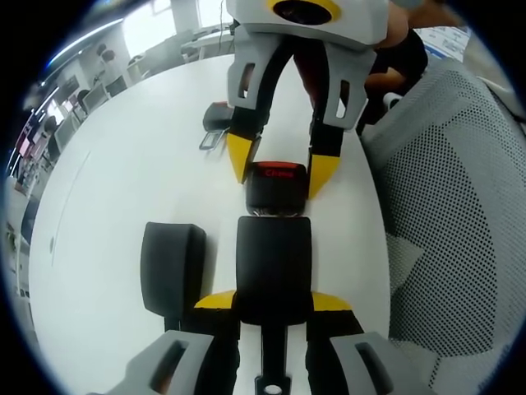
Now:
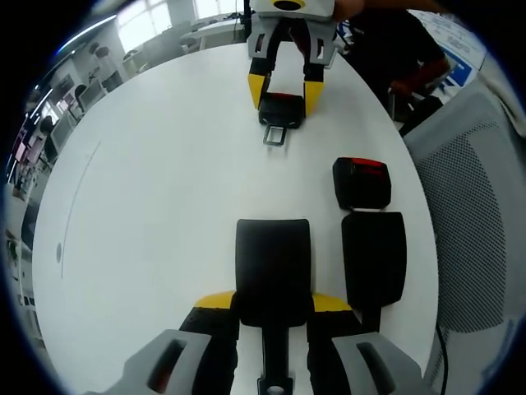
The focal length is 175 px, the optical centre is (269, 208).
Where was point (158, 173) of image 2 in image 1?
[122, 179]
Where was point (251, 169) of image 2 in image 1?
[182, 176]
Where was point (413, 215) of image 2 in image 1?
[355, 224]
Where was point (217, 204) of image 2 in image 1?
[152, 206]
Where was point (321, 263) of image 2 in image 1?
[221, 265]
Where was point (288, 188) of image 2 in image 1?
[205, 193]
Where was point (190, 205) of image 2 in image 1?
[135, 205]
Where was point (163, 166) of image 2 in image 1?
[126, 174]
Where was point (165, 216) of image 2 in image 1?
[120, 213]
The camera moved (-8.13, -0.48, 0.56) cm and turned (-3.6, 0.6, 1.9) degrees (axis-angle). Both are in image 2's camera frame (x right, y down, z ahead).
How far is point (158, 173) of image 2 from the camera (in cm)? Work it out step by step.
Match in image 1: (122, 179)
Lens distortion: too large to triangulate
Depth ≈ 16.2 cm
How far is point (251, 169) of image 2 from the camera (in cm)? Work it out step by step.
Match in image 1: (182, 176)
Lens distortion: too large to triangulate
Depth ≈ 16.1 cm
